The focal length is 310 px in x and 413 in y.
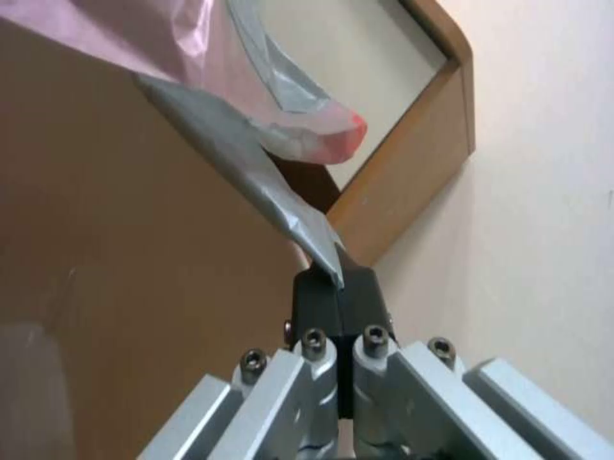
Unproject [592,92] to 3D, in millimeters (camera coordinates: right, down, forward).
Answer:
(464, -170, 502)

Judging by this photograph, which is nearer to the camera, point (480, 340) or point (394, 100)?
point (394, 100)

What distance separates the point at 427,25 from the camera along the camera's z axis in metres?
0.306

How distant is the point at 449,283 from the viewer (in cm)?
60.0

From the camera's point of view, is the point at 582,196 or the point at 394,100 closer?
the point at 394,100

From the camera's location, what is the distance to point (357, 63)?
1.154 ft

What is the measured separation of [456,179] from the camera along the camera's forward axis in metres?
0.595

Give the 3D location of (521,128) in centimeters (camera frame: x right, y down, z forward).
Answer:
(38.0, -13.8, 54.7)

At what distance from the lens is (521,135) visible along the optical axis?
547mm

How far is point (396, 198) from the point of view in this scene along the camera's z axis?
451 mm

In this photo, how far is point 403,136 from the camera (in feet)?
1.082

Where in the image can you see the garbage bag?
(256,165)

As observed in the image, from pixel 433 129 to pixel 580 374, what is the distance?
1.378ft

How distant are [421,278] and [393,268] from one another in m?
0.060

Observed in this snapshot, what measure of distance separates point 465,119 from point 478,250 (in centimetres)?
24.1

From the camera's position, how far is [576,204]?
50.8 centimetres

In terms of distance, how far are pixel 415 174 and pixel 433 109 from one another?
0.116 meters

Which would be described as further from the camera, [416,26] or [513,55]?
[513,55]
